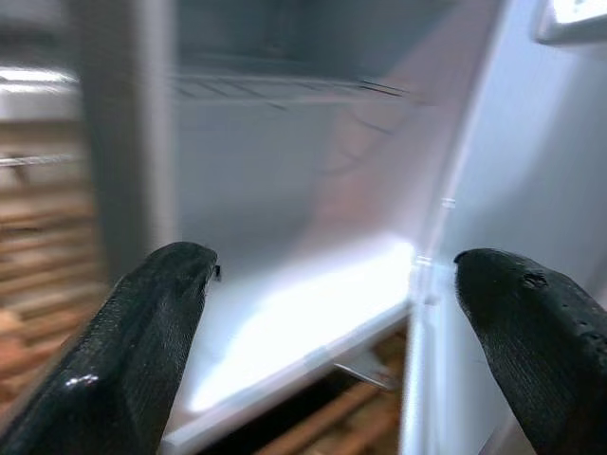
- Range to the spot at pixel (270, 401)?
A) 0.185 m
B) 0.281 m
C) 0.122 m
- B)
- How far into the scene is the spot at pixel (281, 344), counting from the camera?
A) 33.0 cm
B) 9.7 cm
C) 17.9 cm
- A)
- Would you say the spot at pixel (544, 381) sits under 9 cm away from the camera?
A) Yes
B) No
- A)
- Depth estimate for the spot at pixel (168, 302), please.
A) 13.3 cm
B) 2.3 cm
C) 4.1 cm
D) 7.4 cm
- D)
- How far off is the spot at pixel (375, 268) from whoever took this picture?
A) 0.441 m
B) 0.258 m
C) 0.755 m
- A)
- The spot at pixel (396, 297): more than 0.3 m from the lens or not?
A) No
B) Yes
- B)
